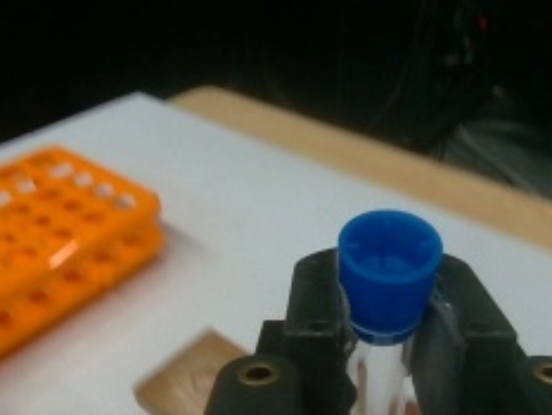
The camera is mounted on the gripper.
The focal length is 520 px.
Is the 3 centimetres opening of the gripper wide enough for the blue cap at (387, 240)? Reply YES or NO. YES
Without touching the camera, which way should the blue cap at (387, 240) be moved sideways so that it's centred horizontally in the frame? left
